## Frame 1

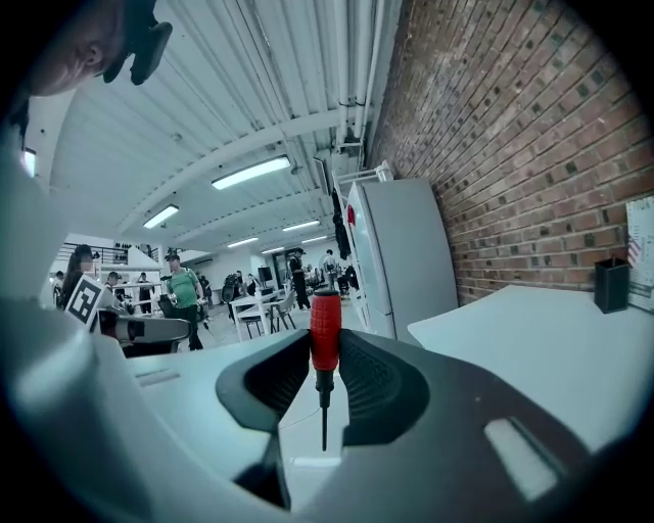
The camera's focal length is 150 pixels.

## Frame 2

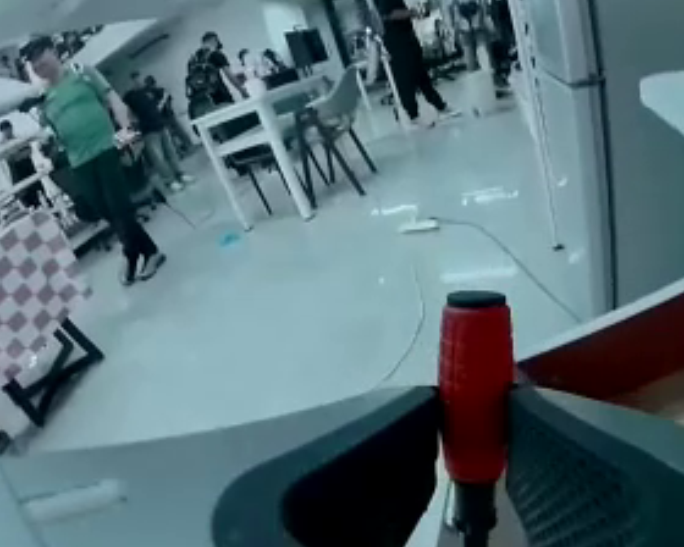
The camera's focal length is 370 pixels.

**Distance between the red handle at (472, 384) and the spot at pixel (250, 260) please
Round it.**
~2.1 meters.

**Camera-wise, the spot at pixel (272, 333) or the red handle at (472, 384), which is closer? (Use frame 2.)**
The red handle at (472, 384).

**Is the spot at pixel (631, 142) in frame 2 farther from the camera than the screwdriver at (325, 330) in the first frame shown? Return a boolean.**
True

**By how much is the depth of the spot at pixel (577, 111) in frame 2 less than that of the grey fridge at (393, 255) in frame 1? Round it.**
0.4 meters.

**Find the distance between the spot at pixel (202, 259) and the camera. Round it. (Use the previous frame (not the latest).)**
~4.5 meters.

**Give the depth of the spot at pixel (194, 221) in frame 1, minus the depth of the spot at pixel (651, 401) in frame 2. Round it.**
3.1 meters.

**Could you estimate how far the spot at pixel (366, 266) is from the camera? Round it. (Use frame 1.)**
~1.1 meters.

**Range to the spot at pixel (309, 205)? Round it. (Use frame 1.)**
~3.9 meters.

